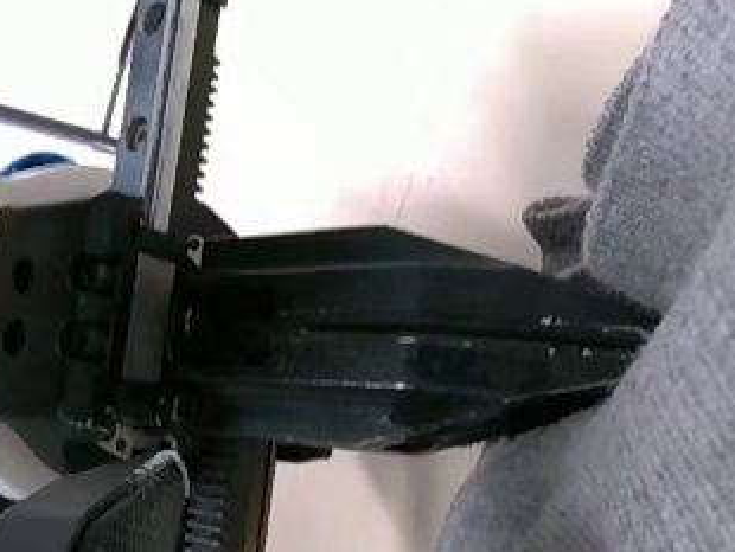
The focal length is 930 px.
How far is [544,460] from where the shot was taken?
11.2cm

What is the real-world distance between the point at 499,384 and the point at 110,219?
64 mm

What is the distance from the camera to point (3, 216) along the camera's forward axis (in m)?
0.147

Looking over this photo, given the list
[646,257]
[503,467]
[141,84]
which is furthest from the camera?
[141,84]

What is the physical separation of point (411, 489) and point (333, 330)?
2.73 inches

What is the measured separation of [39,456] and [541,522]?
0.094 meters

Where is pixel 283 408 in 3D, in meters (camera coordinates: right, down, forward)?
(-0.012, 0.019, 0.131)

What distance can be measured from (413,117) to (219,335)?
0.104m

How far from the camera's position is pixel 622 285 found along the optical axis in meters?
0.105

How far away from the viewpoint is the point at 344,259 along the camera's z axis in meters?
0.129

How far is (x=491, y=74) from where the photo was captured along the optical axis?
7.62 inches

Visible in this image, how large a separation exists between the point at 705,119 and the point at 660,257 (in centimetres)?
1.5

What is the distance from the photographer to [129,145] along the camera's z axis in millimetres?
156

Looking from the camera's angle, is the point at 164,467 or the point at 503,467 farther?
the point at 503,467

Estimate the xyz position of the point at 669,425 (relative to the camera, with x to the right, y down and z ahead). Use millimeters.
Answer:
(27, 13, 81)

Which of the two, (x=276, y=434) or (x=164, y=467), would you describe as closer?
(x=164, y=467)

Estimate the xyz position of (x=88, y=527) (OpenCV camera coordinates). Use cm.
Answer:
(-2.3, 2.0, 7.4)

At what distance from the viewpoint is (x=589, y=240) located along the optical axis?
0.108 m

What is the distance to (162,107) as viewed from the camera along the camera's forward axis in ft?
0.505

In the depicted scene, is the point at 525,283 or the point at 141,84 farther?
the point at 141,84

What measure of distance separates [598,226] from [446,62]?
11.9 centimetres

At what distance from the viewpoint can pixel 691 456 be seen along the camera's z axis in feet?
0.241

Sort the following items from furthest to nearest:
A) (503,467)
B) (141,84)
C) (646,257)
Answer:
(141,84), (503,467), (646,257)
